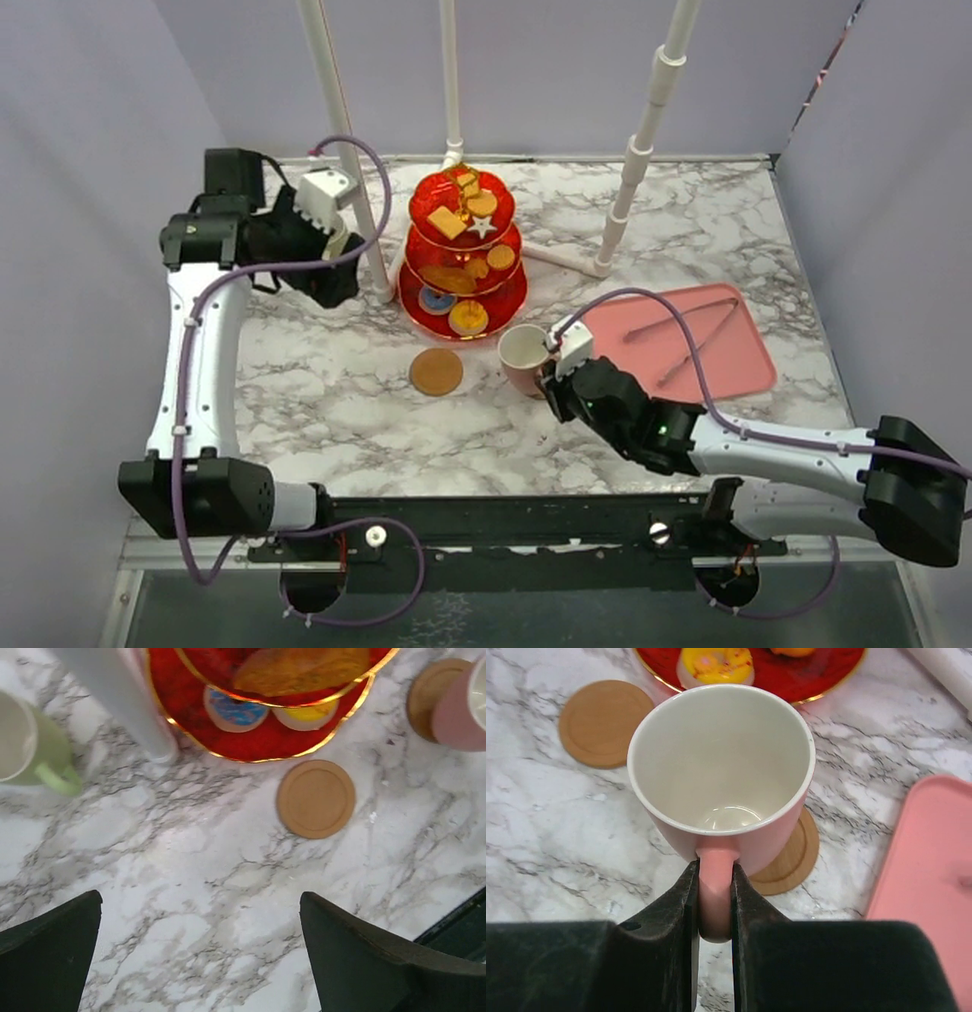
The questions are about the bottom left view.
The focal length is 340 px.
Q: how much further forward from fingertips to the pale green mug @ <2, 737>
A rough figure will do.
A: About 9 in along the axis.
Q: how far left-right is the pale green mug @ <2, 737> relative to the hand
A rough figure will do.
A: 8 in to the left to line up with the pale green mug @ <2, 737>.
